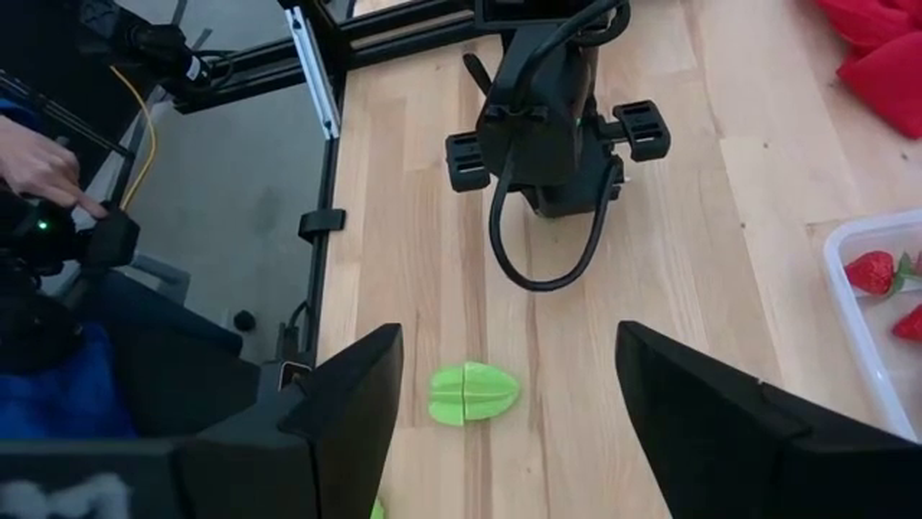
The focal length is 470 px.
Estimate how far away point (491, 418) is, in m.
0.411
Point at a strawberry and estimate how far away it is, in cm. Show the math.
Location: (869, 271)
Edges: (869, 253), (869, 293)
Size in the image = 293 − 253 = 40 px
Physical size ≈ 3.0 cm
Distance from the camera = focal length × physical size / size in the image = 470 × 3.0 / 40 = 35.2 cm
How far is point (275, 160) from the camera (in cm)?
180.2
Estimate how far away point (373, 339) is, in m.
0.095
